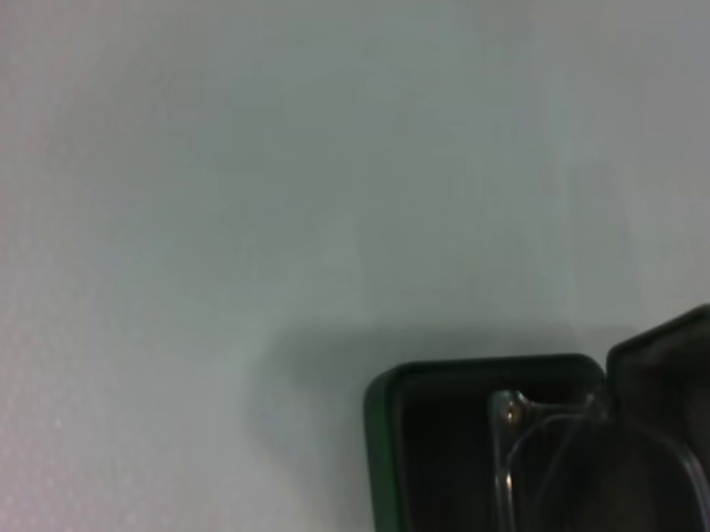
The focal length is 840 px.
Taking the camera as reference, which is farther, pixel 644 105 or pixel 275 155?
pixel 644 105

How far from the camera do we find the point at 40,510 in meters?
0.194

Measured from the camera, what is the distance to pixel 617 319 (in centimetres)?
26.7

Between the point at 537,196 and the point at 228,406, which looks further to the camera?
the point at 537,196

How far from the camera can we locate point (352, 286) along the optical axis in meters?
0.239

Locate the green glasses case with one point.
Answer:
[386,486]

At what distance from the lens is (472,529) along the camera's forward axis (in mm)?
214

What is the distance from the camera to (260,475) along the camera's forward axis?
0.213 metres

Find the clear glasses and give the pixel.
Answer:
(599, 506)

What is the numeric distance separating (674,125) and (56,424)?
22.7 centimetres

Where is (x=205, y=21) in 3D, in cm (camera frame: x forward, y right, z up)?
(24.5, -4.3, 7.1)

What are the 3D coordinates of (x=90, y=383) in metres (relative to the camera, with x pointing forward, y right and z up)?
(0.205, -0.064, -0.028)

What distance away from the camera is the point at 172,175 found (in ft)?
0.749

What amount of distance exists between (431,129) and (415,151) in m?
0.010

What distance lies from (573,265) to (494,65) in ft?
0.234

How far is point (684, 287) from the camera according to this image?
0.280 meters

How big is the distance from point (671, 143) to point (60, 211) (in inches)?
8.09

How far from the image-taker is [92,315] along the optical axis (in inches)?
8.26
